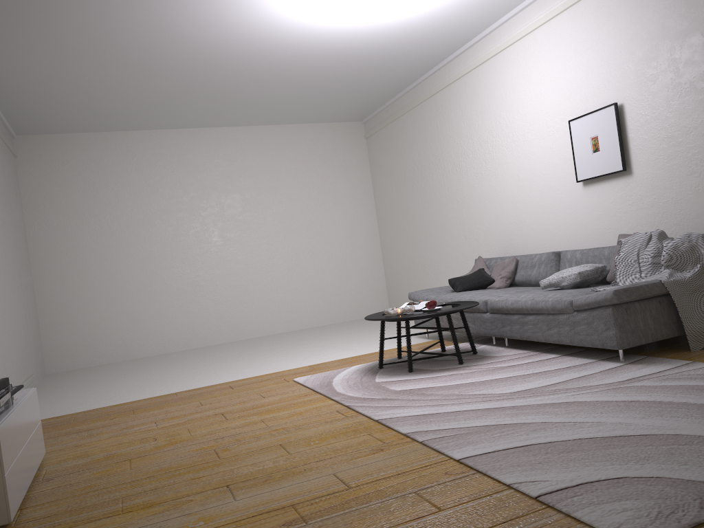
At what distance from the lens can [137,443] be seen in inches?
143

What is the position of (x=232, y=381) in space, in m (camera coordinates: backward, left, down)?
(-5.43, 1.28, 1.04)

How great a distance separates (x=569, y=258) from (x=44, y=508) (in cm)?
435

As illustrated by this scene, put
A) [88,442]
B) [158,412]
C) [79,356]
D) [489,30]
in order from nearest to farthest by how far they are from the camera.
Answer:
[88,442] < [158,412] < [489,30] < [79,356]

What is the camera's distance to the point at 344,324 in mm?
9271

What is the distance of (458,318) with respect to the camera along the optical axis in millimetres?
5711

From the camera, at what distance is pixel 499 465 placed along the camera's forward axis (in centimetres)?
243

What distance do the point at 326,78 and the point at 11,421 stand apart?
225 inches

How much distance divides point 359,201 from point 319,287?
1558 millimetres

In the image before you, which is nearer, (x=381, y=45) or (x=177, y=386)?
(x=177, y=386)

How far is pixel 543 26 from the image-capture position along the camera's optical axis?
5.83m

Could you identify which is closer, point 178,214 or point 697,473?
point 697,473

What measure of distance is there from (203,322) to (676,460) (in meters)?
7.63

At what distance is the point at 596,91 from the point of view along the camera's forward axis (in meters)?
5.32

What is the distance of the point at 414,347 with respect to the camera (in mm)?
5934

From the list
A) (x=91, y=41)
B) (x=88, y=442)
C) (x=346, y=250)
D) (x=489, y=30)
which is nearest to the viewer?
(x=88, y=442)

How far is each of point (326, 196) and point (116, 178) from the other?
309 cm

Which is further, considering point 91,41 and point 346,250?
point 346,250

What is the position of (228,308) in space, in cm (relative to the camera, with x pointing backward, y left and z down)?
(-908, 220, 65)

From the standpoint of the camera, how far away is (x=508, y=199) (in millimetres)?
6694

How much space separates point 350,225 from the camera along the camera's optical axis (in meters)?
9.89

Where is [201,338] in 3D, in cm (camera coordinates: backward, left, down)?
(-891, 255, 108)

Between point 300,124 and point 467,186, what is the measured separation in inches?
136
